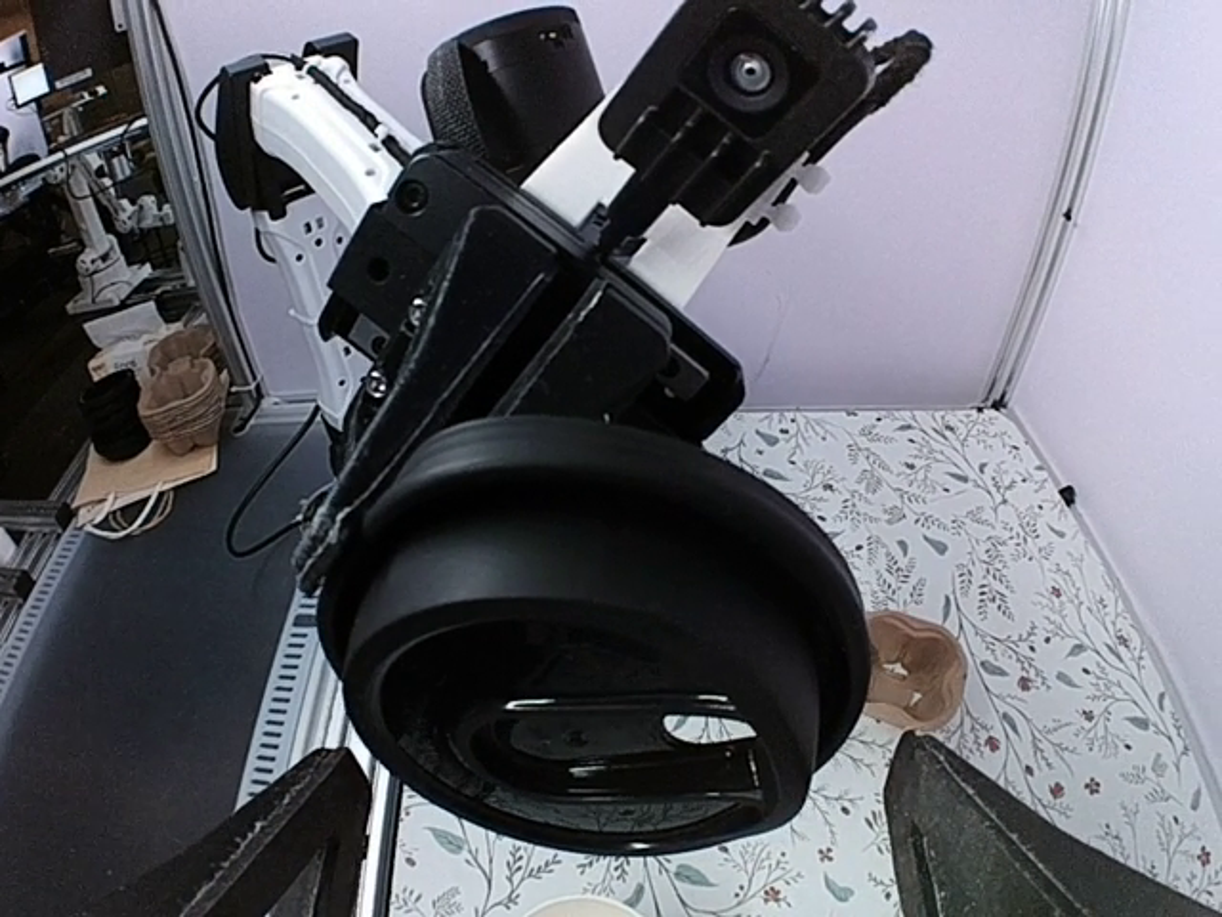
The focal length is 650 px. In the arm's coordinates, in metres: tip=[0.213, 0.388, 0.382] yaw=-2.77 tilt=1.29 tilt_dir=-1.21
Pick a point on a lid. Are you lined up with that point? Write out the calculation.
Lid: at (592, 629)
Going straight down, the gripper lands at: (621, 787)
Gap right in the image ≈ -0.004 m
Gap up in the image ≈ 0.007 m
Image right, in the arm's axes = (cos(yaw), sin(yaw)) = (cos(-2.77), sin(-2.77)) = (-0.932, -0.363)
Image up, in the arm's axes = (-sin(yaw), cos(yaw)) = (0.363, -0.932)
Move = gap right × image right + gap up × image up = -0.004 × (-0.932, -0.363) + 0.007 × (0.363, -0.932) = (0.006, -0.005) m
Target = tip + move = (0.213, 0.388) + (0.006, -0.005) = (0.219, 0.383) m
Distance to move = √(0.006² + (-0.005)²) = 0.008 m
Lined up (within 0.02 m)? 0.008 < 0.02, so yes
